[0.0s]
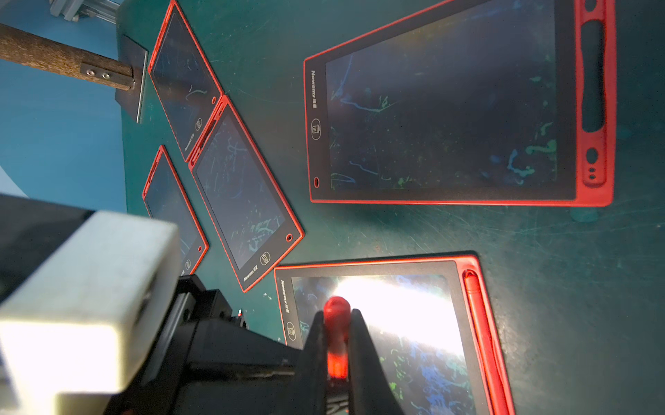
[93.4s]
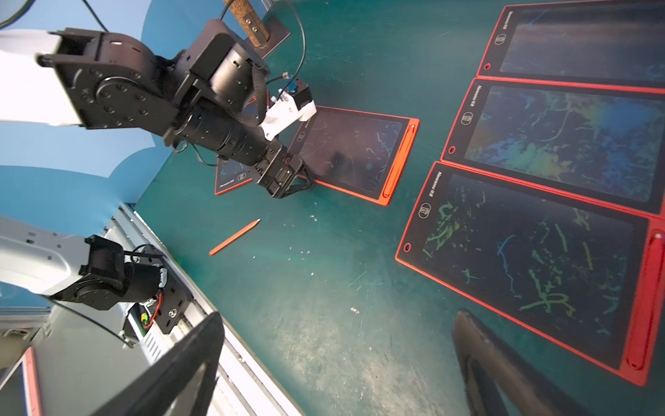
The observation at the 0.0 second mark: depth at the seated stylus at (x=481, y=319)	18 cm
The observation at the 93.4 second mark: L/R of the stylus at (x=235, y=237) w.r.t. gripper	left
